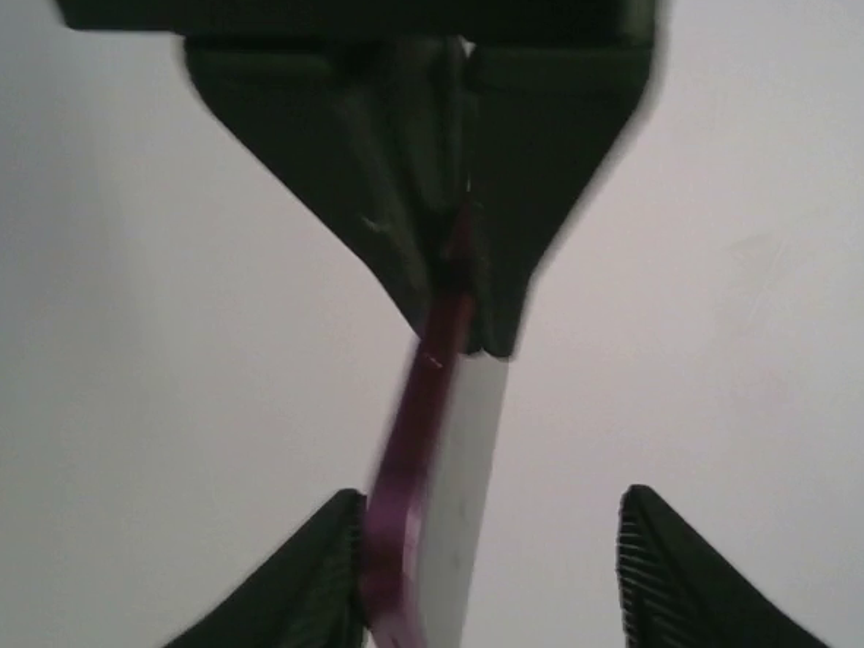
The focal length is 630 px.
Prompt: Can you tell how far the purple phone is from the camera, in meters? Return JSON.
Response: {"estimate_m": 0.088}

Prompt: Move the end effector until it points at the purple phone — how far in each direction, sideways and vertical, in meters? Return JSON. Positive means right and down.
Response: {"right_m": -0.010, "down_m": -0.011}

